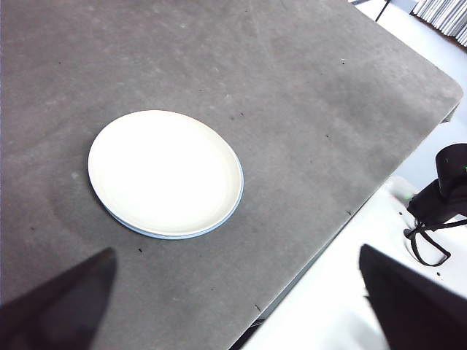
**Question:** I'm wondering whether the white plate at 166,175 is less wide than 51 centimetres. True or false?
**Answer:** true

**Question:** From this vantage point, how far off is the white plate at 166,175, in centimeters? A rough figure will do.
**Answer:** 47 centimetres

